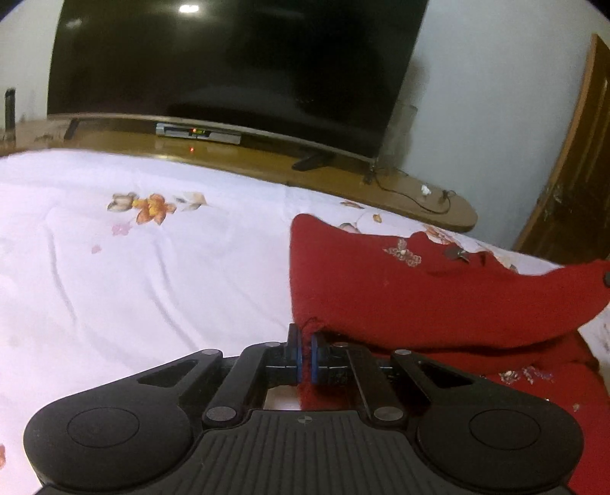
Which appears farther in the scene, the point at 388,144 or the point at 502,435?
the point at 388,144

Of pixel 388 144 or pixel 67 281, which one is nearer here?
pixel 67 281

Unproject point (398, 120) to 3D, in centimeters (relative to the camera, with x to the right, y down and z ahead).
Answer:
(30.4, -46.2, 81.3)

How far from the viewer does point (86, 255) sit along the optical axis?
165 mm

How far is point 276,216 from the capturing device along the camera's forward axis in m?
0.289

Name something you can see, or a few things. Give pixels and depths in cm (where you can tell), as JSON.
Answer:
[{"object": "wooden console", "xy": [343, 175], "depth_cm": 77.1}, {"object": "set-top box", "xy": [198, 133], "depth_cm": 70.0}, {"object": "small red knit garment", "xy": [419, 289]}, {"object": "white floral bedsheet", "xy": [153, 274], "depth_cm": 17.8}, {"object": "large dark TV", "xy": [236, 72], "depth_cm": 60.9}, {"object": "wooden door", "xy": [576, 171]}]

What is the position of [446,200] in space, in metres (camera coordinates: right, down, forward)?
(0.505, -0.221, 0.918)

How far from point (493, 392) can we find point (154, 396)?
0.300 feet

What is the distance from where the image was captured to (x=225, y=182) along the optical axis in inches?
12.80

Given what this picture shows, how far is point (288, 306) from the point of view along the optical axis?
196 millimetres

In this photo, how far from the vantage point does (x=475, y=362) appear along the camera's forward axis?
0.176 m

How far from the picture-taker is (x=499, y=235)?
3.980 feet

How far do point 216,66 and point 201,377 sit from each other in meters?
0.778

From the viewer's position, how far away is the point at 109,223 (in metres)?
0.200

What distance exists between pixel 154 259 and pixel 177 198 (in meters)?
0.101

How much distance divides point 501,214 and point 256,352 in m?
1.460

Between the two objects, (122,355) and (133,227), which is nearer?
(122,355)

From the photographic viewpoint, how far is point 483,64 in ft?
2.512
